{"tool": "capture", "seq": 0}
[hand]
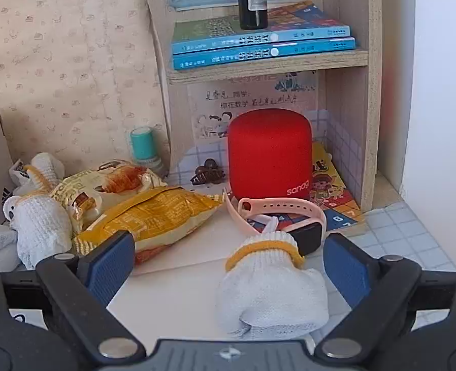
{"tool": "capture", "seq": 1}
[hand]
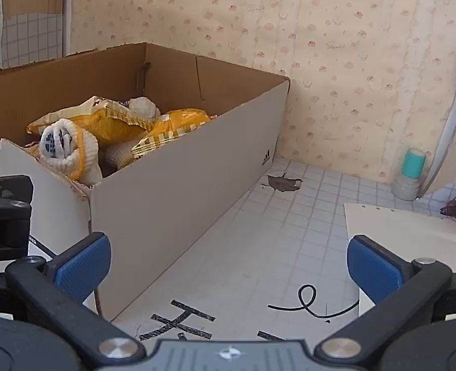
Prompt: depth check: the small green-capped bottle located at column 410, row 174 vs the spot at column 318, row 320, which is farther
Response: The small green-capped bottle located at column 410, row 174

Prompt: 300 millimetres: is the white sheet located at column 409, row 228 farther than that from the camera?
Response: Yes

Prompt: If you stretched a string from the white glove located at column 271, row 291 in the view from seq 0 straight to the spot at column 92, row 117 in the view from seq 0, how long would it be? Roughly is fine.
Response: 310 millimetres

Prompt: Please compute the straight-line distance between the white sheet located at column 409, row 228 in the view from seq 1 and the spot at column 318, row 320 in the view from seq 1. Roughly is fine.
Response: 186 millimetres

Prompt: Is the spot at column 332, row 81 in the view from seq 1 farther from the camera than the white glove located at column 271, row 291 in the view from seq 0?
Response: Yes

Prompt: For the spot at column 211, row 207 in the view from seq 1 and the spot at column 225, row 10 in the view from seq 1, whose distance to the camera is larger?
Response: The spot at column 225, row 10 in the view from seq 1

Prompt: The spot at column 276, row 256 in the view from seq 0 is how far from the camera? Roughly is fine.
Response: 240 millimetres

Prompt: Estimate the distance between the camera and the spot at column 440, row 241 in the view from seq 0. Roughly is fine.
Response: 295 millimetres

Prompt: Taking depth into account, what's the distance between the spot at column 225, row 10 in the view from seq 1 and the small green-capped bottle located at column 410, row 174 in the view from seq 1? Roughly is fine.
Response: 315 millimetres

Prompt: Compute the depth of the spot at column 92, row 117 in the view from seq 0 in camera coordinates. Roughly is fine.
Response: 419 millimetres

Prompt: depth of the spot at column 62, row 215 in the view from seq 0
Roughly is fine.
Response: 309 millimetres

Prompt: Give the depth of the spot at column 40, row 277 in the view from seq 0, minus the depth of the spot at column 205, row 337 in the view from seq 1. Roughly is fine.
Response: -180 millimetres

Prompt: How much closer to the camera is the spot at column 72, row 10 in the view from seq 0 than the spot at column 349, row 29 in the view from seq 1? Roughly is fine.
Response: 54 millimetres

